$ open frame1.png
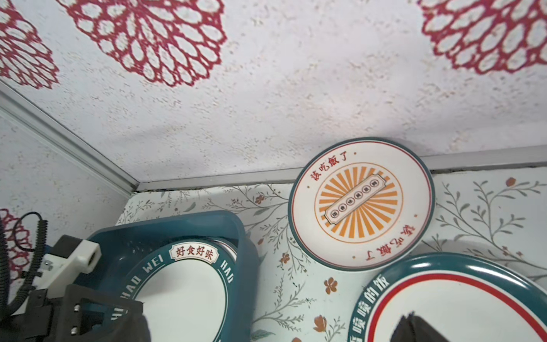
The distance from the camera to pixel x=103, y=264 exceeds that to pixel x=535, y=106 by 18.8 centimeters.
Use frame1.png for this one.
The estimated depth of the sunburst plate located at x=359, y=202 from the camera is 33.1 centimeters.
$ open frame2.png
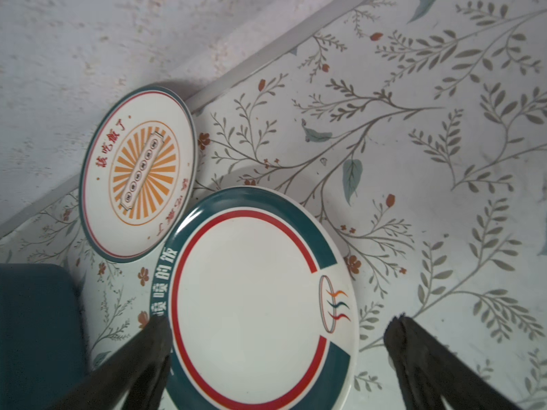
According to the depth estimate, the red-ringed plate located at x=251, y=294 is 19.0 centimeters from the camera.
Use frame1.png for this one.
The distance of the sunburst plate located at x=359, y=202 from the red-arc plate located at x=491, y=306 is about 15.7 centimeters.
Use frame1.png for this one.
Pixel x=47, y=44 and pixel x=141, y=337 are 45.2 centimeters apart.
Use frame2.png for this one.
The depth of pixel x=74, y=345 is 25.6 centimeters.
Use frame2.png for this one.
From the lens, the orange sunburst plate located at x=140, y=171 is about 26.7 centimeters away.
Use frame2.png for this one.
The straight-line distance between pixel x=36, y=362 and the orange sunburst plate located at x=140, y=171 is 18.7 centimeters.
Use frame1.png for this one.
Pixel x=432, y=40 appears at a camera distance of 25.4 centimeters.
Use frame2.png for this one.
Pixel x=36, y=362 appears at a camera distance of 22.2 centimeters.
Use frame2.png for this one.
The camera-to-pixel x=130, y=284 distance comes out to 25.7 centimeters.
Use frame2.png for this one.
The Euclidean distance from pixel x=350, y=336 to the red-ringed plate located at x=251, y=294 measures 8.3 centimeters.
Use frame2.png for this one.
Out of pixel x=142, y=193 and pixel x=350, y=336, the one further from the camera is pixel x=142, y=193.
